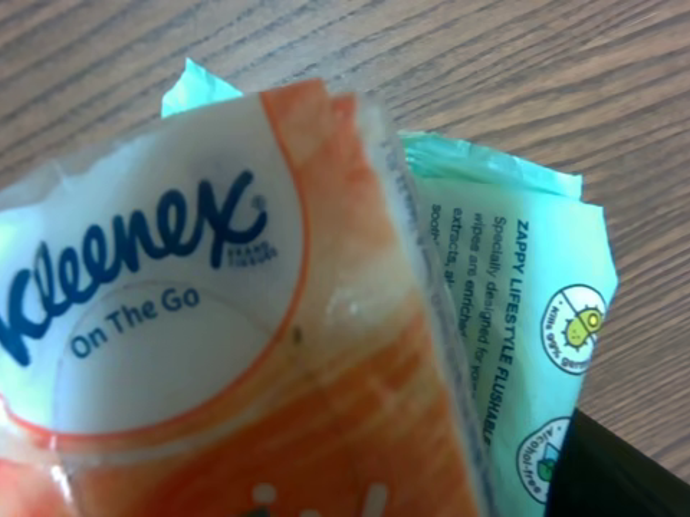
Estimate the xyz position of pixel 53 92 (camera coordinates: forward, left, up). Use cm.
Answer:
(16.3, 10.3, 5.9)

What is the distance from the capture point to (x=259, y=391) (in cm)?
5.4

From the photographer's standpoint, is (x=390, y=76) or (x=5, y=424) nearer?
(x=5, y=424)

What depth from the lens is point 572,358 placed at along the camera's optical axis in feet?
0.22

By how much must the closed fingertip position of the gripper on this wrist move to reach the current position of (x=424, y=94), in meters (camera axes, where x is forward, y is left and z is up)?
(0.079, -0.031, 0.096)

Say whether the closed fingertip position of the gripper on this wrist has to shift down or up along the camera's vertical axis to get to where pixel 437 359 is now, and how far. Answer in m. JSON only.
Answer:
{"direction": "up", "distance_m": 0.021}

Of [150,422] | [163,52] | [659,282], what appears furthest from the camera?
[659,282]

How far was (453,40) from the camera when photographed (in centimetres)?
17.3

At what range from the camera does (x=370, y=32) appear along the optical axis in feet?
0.56

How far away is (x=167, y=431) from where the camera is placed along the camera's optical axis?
0.05 metres

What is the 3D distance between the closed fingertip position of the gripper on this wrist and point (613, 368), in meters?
0.15

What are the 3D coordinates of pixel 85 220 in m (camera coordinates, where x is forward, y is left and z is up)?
(0.056, 0.031, 0.005)

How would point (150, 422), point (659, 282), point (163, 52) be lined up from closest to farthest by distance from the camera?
point (150, 422)
point (163, 52)
point (659, 282)

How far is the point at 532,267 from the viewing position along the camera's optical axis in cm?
6.9

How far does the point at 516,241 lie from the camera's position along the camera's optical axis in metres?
0.07

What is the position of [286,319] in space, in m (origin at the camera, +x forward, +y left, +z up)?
(0.056, 0.007, -0.007)

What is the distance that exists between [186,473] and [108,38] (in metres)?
0.16

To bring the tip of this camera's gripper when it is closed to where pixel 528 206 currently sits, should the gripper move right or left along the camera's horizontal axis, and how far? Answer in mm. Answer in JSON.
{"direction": "right", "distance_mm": 29}

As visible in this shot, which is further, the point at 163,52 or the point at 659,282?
the point at 659,282

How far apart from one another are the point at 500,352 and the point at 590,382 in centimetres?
14.9

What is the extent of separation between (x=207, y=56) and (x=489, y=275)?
14.1 cm

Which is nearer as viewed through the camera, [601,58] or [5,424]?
[5,424]

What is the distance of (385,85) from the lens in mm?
173

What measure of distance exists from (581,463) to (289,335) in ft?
0.14

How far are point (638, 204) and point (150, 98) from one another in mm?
191

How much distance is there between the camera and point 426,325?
61 mm

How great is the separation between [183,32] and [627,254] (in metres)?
0.19
